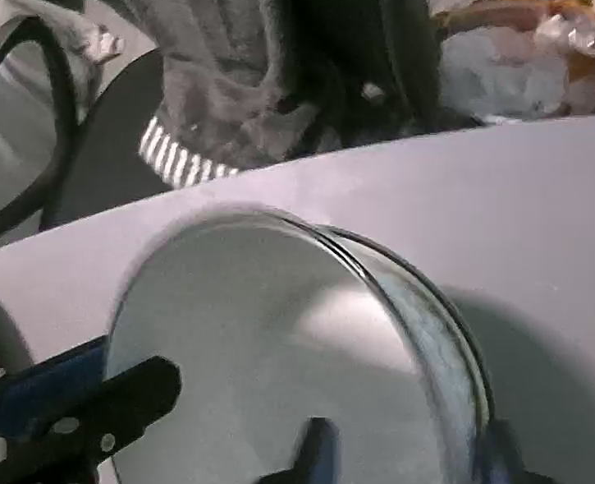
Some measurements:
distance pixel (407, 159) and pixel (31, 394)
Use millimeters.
about 151 mm
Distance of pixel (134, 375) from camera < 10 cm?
no
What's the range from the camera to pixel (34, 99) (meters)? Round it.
about 1.02 m
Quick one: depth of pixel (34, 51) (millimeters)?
about 1019 mm
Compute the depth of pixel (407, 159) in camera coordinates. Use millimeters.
about 186 mm
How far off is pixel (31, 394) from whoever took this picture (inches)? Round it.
about 5 in
